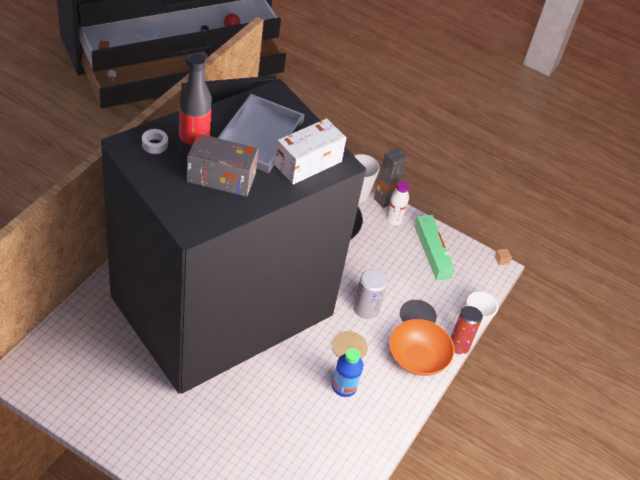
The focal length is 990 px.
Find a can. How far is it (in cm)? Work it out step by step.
Position in the image: (370, 294)
Opposite edges: (357, 290), (383, 297)
Size in the image = √((383 − 357)² + (297 − 290)²) = 27 px
Actual size ≈ 6.4 cm
Distance from the camera = focal length × actual size ÷ size in the image = 990 × 6.4 ÷ 27 = 234.7 cm
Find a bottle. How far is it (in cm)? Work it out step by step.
Position in the image: (194, 105)
Opposite edges: (180, 106), (210, 106)
Size in the image = 210 − 180 = 30 px
Actual size ≈ 5.7 cm
Distance from the camera = focal length × actual size ÷ size in the image = 990 × 5.7 ÷ 30 = 188.1 cm
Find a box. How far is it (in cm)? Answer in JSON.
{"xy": [389, 176], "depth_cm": 256.7}
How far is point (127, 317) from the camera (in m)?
2.31
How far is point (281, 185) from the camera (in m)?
1.97
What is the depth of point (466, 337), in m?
2.32
